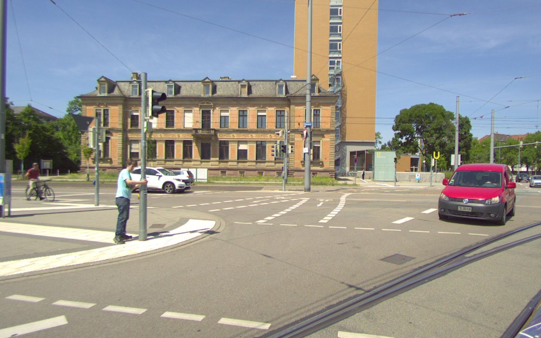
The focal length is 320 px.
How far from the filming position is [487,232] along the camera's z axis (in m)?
7.99

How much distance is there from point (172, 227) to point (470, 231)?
756 cm

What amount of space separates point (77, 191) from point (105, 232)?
51.9ft

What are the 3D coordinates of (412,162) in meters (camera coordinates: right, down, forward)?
(35.20, -1.67, 79.85)

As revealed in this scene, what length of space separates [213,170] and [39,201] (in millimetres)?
30582

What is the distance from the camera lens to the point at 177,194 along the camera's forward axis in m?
18.8

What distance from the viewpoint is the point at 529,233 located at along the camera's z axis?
784 cm

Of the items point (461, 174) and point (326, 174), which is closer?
point (461, 174)

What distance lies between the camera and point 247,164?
44368 mm

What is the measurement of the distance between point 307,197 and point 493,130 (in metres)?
44.6

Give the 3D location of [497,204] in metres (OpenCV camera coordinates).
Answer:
(6.48, 0.98, 9.16)

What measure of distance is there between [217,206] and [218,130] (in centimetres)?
3204

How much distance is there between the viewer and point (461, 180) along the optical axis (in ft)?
39.4

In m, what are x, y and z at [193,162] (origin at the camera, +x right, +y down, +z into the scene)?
(-10.76, -0.82, 44.94)

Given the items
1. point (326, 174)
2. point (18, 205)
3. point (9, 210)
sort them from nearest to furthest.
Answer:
point (9, 210), point (18, 205), point (326, 174)

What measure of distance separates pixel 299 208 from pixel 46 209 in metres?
9.23

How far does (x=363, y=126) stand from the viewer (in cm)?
6967

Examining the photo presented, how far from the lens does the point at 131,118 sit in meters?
46.3

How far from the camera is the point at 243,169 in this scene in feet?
146

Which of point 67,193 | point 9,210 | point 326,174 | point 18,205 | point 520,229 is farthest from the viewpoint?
point 326,174

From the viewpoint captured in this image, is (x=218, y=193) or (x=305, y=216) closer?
(x=305, y=216)

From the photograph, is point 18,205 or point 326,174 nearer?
point 18,205

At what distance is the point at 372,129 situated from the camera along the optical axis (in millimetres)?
69553
